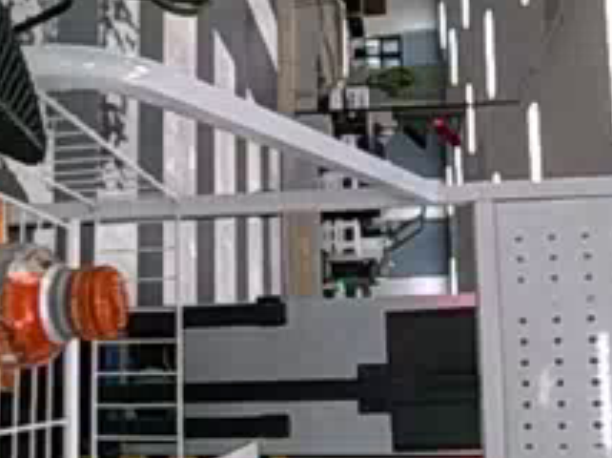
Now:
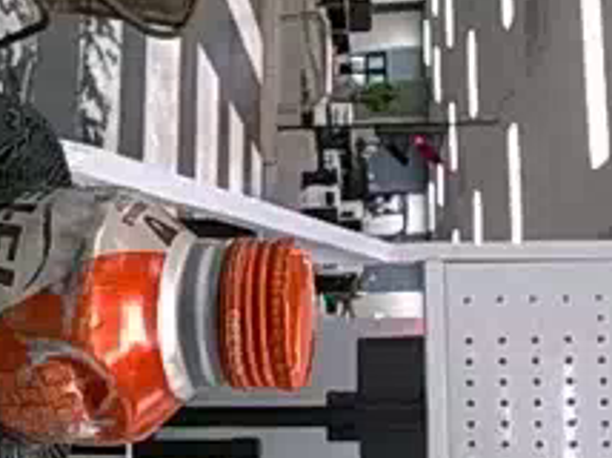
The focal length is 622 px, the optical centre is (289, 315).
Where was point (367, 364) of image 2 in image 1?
[394, 337]
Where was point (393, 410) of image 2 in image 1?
[424, 382]
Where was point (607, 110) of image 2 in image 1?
out of view
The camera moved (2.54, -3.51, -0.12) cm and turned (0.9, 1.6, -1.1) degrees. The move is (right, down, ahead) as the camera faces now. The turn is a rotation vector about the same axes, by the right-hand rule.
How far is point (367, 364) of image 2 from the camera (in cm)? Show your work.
Match in image 1: (394, 337)
Lens distortion: small
Without the rotation = (394, 337) rotated by (-0.9, -1.6, 1.1) degrees = (376, 349)
Shift in y = 349 - 364 = -15 px
Pixels from centre = 349 - 315 = 34 px
Depth = (focal length * move down - pixels from centre * move ahead) / shift = (622 * (-3.51) - 34 * (-0.12)) / (-15) = (-2183.22 - (-4.08)) / (-15) = -2179.14 / (-15) = 145.3 cm
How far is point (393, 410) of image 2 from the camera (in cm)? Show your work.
Match in image 1: (424, 382)
Lens distortion: small
Without the rotation = (424, 382) rotated by (-0.9, -1.6, 1.1) degrees = (405, 394)
Shift in y = 394 - 410 = -16 px
Pixels from centre = 394 - 315 = 79 px
Depth = (focal length * move down - pixels from centre * move ahead) / shift = (622 * (-3.51) - 79 * (-0.12)) / (-16) = (-2183.22 - (-9.48)) / (-16) = -2173.74 / (-16) = 135.9 cm
